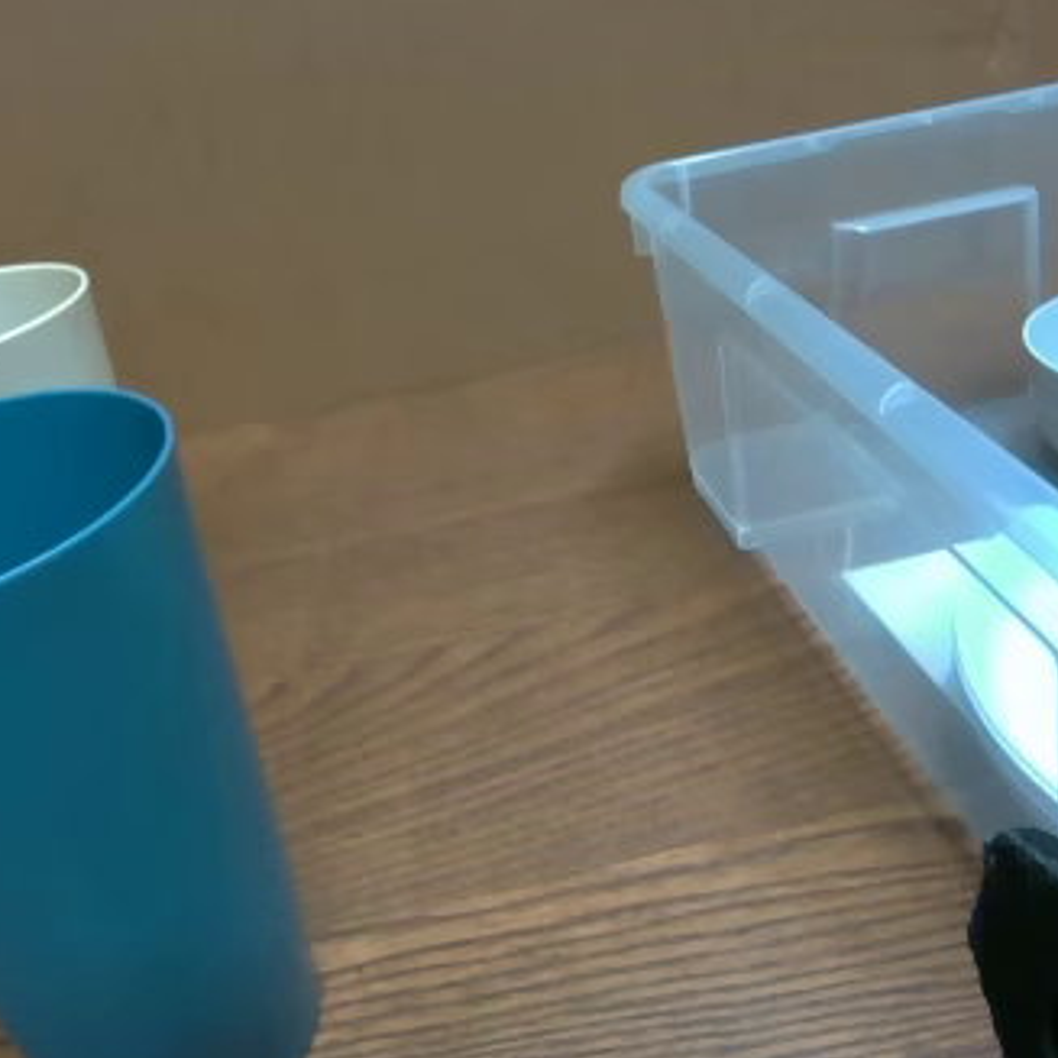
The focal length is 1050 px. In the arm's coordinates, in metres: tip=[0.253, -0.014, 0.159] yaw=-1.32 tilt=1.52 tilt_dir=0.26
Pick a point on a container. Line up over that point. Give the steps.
Container: at (865, 247)
Going straight down, the gripper lands: below the picture
Error right in the picture ~ 0.157 m
Error up in the picture ~ 0.381 m
Picture right, in the arm's axes = (cos(yaw), sin(yaw)) = (cos(-1.32), sin(-1.32)) = (0.248, -0.969)
Picture up, in the arm's axes = (-sin(yaw), cos(yaw)) = (0.969, 0.248)
Move = error right * picture right + error up * picture up = 0.157 * (0.248, -0.969) + 0.381 * (0.969, 0.248) = (0.408, -0.058) m
New position = tip + move = (0.253, -0.014) + (0.408, -0.058) = (0.661, -0.072) m
Distance to move = sqrt(0.408**2 + (-0.058)**2) = 0.412 m
Lined up before the move (within 0.02 m)? 0.412 >= 0.02, so no
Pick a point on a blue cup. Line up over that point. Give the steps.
Blue cup: at (1, 493)
Going straight down, the gripper lands: below the picture
Error right in the picture ~ -0.112 m
Error up in the picture ~ 0.141 m
Picture right, in the arm's axes = (cos(yaw), sin(yaw)) = (cos(-1.32), sin(-1.32)) = (0.248, -0.969)
Picture up, in the arm's axes = (-sin(yaw), cos(yaw)) = (0.969, 0.248)
Move = error right * picture right + error up * picture up = -0.112 * (0.248, -0.969) + 0.141 * (0.969, 0.248) = (0.109, 0.143) m
New position = tip + move = (0.253, -0.014) + (0.109, 0.143) = (0.362, 0.129) m
Distance to move = sqrt(0.109**2 + 0.143**2) = 0.180 m
Lined up before the move (within 0.02 m)? 0.180 >= 0.02, so no
